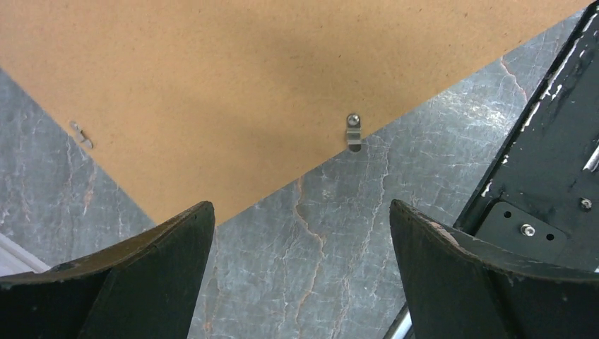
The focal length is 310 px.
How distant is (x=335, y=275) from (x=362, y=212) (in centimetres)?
7.2

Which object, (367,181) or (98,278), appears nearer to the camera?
(98,278)

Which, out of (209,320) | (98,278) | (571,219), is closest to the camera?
(98,278)

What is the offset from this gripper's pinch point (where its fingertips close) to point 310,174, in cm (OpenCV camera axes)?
(0.8, -1.5, 16.6)

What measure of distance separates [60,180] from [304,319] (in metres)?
0.335

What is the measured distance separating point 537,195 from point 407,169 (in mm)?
116

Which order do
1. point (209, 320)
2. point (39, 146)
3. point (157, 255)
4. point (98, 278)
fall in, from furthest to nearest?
point (39, 146) → point (209, 320) → point (157, 255) → point (98, 278)

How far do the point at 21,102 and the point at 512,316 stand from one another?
515 millimetres

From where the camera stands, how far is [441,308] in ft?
0.305

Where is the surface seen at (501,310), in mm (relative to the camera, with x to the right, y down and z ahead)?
(42, 30, 65)

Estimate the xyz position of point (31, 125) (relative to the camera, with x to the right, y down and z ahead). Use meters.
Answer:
(-0.337, -0.056, 0.374)

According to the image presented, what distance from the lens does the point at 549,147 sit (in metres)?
0.275

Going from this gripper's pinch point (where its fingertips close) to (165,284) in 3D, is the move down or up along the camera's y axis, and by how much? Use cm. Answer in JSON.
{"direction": "down", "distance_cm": 1.8}

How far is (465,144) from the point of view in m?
0.289

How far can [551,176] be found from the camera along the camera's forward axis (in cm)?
27.5

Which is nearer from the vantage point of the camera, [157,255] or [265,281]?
[157,255]

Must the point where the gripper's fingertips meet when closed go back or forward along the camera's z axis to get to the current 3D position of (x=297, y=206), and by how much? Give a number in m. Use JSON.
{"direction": "forward", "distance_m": 0.169}

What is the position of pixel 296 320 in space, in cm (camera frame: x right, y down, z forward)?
(-0.9, 16.0, 32.4)

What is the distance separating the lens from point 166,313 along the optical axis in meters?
0.096

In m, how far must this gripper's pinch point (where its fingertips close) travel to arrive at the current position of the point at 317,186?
0.166

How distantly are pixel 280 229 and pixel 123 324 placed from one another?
25.0 cm

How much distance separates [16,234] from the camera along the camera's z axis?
38.4 cm

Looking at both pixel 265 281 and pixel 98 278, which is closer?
pixel 98 278

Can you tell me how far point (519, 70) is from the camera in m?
0.278

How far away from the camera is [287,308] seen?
1.066 ft

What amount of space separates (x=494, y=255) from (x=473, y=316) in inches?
0.68

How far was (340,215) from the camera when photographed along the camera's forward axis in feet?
1.022
